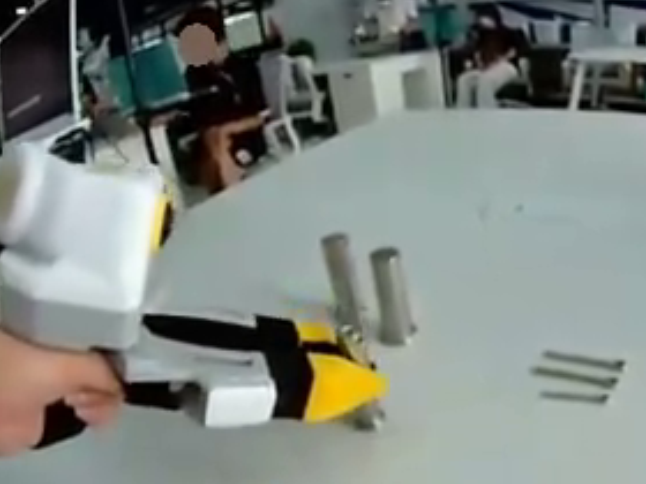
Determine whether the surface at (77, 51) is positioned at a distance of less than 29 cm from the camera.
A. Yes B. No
B. No
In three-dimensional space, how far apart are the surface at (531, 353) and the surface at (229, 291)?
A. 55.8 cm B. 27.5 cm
B. 27.5 cm
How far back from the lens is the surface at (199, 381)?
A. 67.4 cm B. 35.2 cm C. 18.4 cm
C. 18.4 cm
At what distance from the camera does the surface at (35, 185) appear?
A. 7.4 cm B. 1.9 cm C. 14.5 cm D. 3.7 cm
C. 14.5 cm
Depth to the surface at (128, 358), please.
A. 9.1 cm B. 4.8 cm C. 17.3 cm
C. 17.3 cm
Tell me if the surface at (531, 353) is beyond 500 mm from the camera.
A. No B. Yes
A. No
